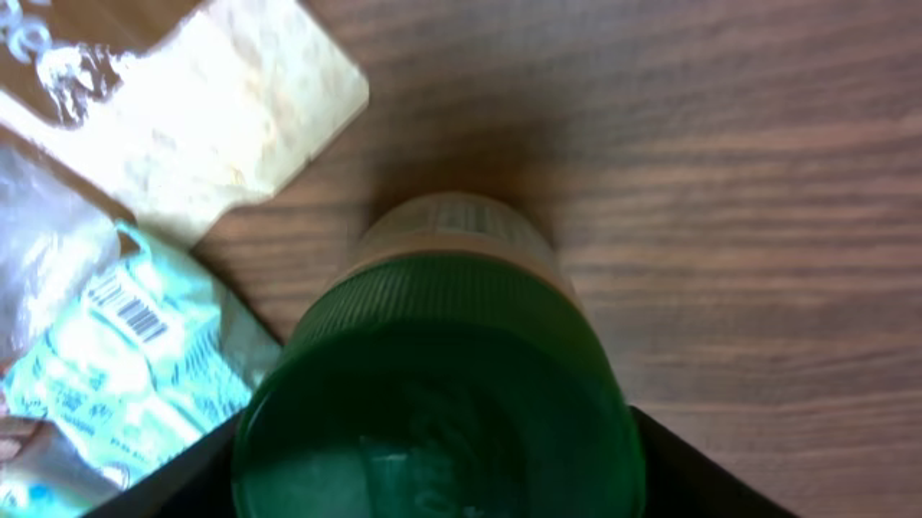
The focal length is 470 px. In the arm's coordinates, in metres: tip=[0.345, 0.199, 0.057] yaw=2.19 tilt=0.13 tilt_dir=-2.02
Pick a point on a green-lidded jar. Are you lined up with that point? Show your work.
Green-lidded jar: at (437, 410)
Going straight down, the gripper lands at: (469, 302)
Offset right in the image: about -0.002 m
Offset up in the image: about 0.022 m, after correcting for the viewing angle (in raw pixels, the point is below the landing spot)
Image right, in the arm's axes = (cos(yaw), sin(yaw)) = (cos(2.19), sin(2.19)) = (-0.580, 0.814)
Image up, in the arm's axes = (-sin(yaw), cos(yaw)) = (-0.814, -0.580)
Move = offset right * image right + offset up * image up = -0.002 * (-0.580, 0.814) + 0.022 * (-0.814, -0.580) = (-0.017, -0.014) m
Target = tip + move = (0.345, 0.199) + (-0.017, -0.014) = (0.328, 0.185) m
Distance to move = sqrt((-0.017)^2 + (-0.014)^2) = 0.022 m
Lined up (within 0.02 m)? 0.022 >= 0.02, so no
